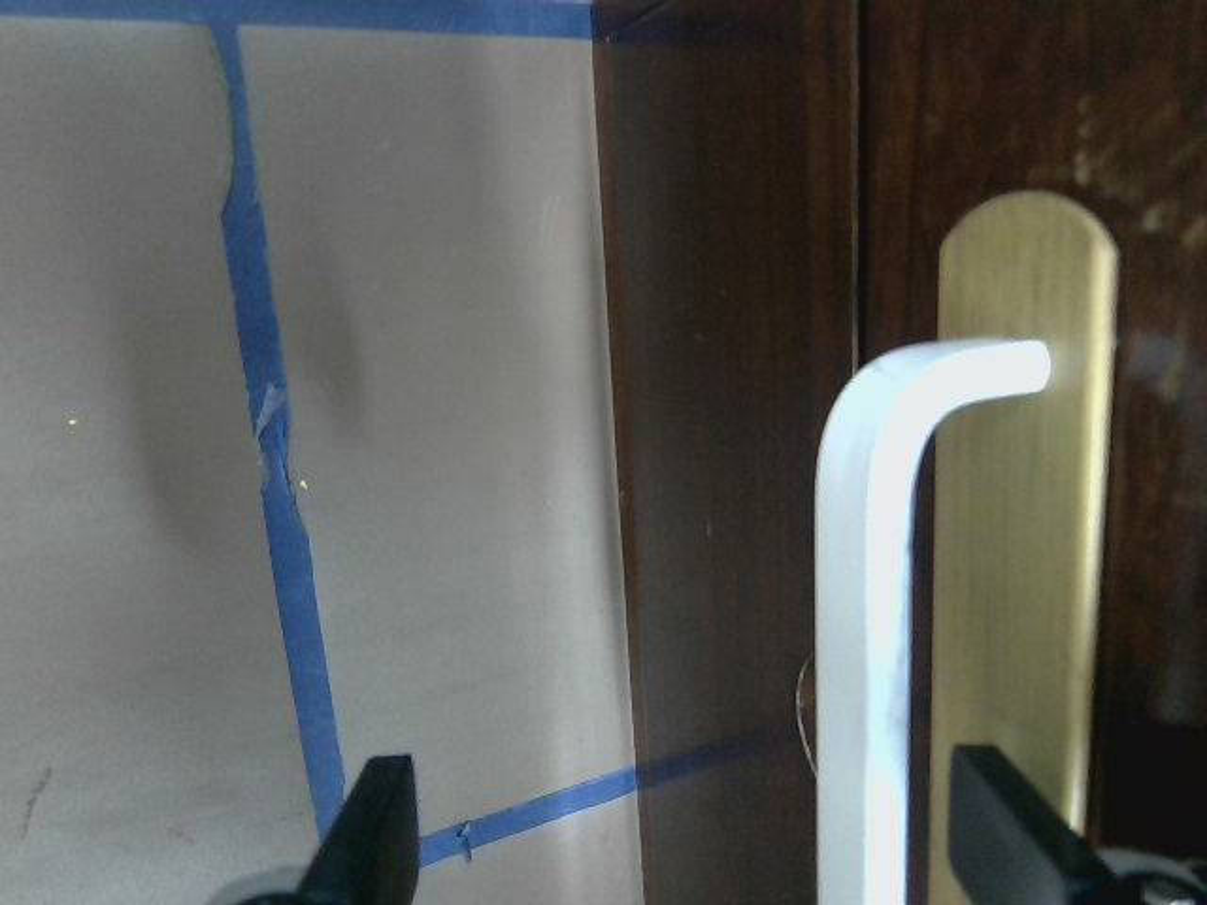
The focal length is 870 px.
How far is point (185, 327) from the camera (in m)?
0.22
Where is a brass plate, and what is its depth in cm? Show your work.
Position in the image: (1028, 530)
Endpoints: (935, 546), (1103, 549)
Size in pixels = sqrt((1103 - 935)^2 + (549 - 546)^2) = 168 px
Real size ≈ 2.7 cm
Distance from the camera = focal length * real size / size in pixels = 870 * 2.7 / 168 = 14.0 cm
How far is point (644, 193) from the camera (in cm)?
23.5
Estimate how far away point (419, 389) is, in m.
0.25
